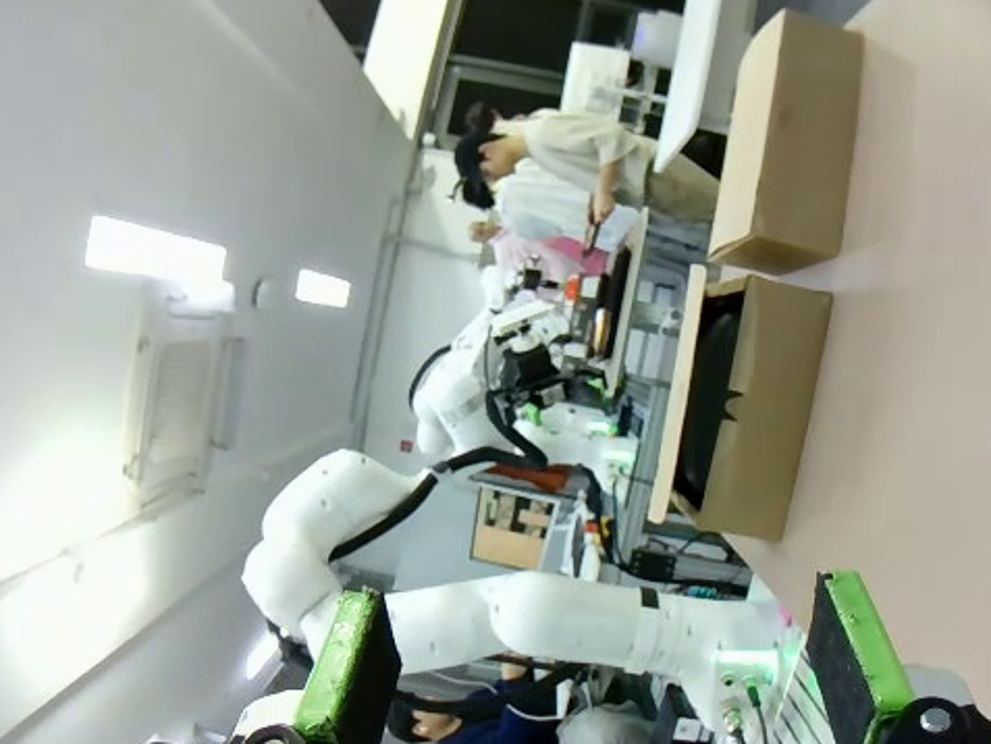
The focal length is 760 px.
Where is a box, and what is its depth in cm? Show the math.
Position in the image: (773, 414)
Edges: (718, 527), (762, 280)
Size in pixels = sqrt((762 - 718)**2 + (527 - 280)**2) = 251 px
Real size ~ 23.2 cm
Distance from the camera = focal length * real size / size in pixels = 760 * 23.2 / 251 = 70.2 cm
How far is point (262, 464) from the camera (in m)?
3.955
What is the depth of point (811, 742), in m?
0.799
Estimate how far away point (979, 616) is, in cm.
35.7
